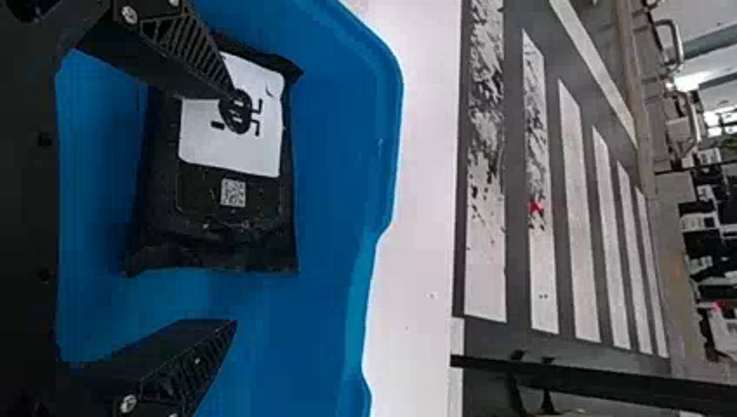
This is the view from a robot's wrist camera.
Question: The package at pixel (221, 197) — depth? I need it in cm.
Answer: Approx. 19.7 centimeters.

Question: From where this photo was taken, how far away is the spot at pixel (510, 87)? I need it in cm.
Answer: Approx. 256.1 centimeters.

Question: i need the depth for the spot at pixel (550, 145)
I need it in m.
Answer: Approx. 2.925 meters.

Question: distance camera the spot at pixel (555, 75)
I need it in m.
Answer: Approx. 3.313 meters.

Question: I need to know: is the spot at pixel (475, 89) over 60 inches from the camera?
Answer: Yes.

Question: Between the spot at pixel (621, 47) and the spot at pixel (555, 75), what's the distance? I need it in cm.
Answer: Approx. 355.0 centimeters.

